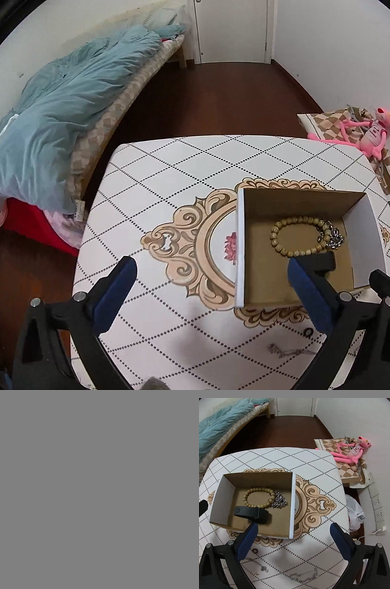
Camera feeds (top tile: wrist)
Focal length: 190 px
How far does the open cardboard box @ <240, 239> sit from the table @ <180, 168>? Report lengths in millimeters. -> Approx. 188mm.
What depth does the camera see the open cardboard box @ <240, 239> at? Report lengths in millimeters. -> Approx. 159mm.
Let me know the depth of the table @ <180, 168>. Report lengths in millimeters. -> Approx. 313mm.
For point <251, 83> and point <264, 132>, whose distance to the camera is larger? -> Point <251, 83>.
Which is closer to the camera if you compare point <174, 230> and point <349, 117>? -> Point <174, 230>.
